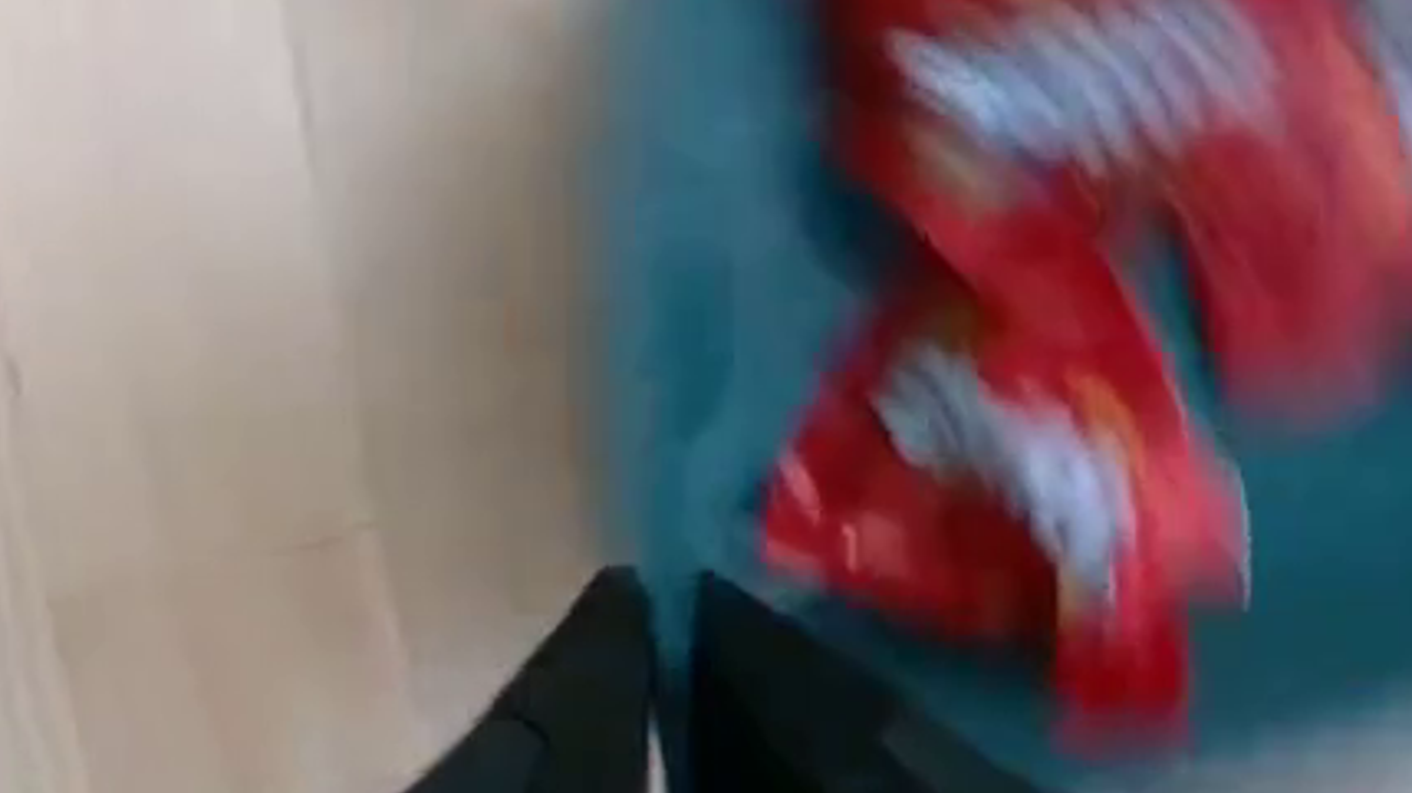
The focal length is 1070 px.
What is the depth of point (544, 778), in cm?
6.4
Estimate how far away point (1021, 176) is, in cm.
14.4
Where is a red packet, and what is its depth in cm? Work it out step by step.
Position in the image: (1005, 501)
Edges: (955, 634), (1138, 315)
Span in the image = √((1138 - 955)² + (634 - 315)²) = 368 px
Real span ≈ 5.1 cm
Depth = focal length × real span / span in the image = 1070 × 5.1 / 368 = 14.8 cm
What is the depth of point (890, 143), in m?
0.147
